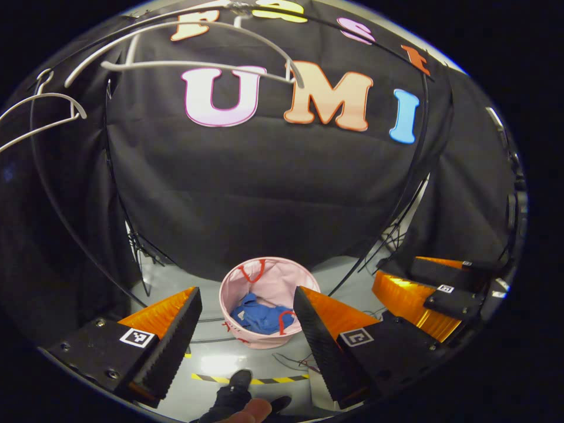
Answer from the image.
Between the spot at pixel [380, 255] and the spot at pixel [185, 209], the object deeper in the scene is the spot at pixel [380, 255].
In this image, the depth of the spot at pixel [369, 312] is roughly 0.994 m.
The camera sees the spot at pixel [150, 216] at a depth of 0.724 m.
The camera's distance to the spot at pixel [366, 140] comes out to 0.650 m.
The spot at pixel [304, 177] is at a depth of 0.727 m.
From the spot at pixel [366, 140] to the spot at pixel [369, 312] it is 1.156 m.
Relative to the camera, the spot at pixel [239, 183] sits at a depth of 0.722 m.
